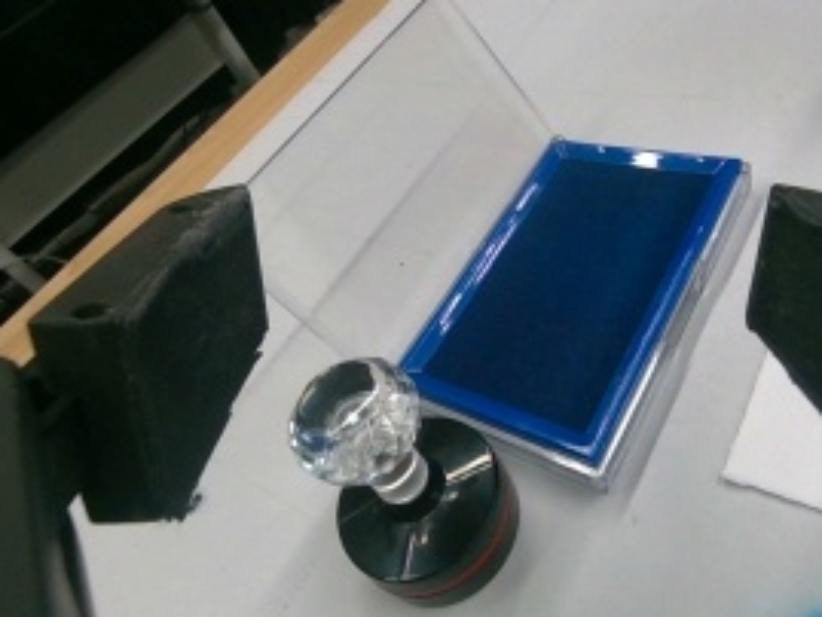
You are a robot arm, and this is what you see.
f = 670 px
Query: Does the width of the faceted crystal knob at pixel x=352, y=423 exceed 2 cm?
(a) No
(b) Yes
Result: (b) Yes
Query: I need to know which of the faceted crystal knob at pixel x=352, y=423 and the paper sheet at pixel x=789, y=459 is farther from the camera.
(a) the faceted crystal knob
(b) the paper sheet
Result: (b) the paper sheet
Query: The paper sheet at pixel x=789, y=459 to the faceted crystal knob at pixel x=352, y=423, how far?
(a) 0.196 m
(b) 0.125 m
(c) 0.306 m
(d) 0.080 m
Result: (b) 0.125 m
